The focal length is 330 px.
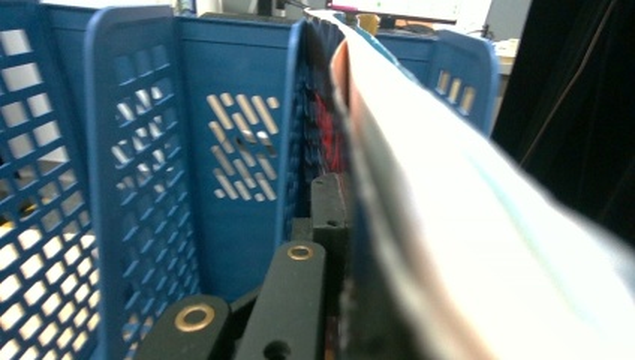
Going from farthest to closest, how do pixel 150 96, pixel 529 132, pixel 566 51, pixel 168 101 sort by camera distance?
pixel 529 132 → pixel 566 51 → pixel 168 101 → pixel 150 96

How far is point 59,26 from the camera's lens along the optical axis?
0.203 metres

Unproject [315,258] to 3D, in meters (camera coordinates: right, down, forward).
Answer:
(0.000, 0.016, 0.068)

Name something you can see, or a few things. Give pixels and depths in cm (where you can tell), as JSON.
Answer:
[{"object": "pages", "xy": [450, 225]}, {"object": "blue perforated divider", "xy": [247, 141], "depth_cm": 24.1}]

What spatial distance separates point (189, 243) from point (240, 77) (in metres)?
0.135

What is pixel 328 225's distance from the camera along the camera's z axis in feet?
0.265

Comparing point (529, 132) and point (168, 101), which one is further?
point (529, 132)

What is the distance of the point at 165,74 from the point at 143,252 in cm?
10.6

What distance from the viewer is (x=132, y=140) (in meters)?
0.168

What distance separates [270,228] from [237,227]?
0.028m

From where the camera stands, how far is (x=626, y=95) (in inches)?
34.41

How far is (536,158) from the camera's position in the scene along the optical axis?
1.043 meters

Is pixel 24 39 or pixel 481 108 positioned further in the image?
pixel 24 39

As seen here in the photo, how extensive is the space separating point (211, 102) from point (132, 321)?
144 millimetres

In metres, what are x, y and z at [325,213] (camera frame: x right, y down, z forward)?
(0.002, 0.009, 0.086)

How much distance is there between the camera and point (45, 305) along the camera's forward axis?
226 mm

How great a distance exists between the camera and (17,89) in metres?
0.188

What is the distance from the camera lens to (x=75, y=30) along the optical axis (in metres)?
0.205
